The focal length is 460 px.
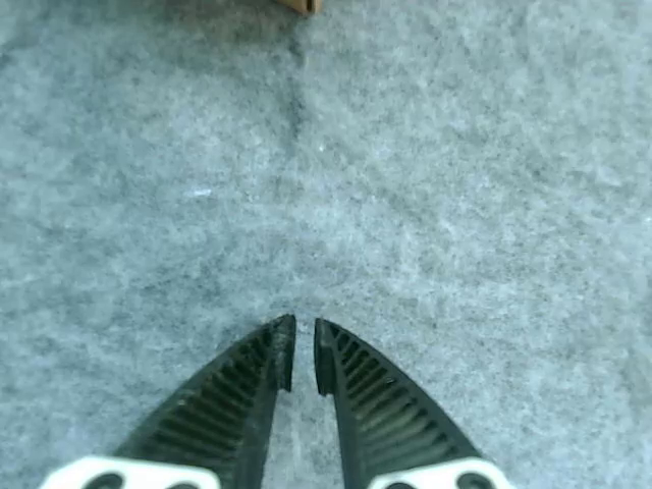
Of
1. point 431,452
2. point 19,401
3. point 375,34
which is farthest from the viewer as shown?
point 375,34

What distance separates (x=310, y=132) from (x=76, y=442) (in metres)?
0.106

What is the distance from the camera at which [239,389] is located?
9.4 centimetres

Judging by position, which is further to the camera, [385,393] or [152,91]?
[152,91]

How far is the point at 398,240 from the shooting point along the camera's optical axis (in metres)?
0.137

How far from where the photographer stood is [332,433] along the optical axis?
128 mm

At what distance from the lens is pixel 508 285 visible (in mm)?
140

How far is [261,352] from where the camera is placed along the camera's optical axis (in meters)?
0.107

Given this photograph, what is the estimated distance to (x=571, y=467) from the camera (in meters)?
0.135

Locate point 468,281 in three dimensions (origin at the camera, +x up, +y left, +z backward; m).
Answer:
(-0.011, -0.039, -0.138)

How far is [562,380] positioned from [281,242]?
0.093m

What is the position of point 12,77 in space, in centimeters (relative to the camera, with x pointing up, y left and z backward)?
(4.8, 9.4, -13.3)

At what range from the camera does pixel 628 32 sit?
15.4 centimetres

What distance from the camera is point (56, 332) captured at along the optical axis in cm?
12.4

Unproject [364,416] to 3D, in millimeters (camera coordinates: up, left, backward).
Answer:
(-33, -5, -89)

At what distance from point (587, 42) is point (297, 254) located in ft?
0.389

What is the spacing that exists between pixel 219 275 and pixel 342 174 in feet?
0.153

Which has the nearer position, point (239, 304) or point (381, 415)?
point (381, 415)

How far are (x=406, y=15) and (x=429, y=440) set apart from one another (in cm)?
12.6

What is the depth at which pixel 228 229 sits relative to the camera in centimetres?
13.2

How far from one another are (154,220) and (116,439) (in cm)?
6.0

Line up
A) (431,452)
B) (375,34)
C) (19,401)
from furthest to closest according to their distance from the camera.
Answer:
1. (375,34)
2. (19,401)
3. (431,452)

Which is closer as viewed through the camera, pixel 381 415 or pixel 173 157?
pixel 381 415
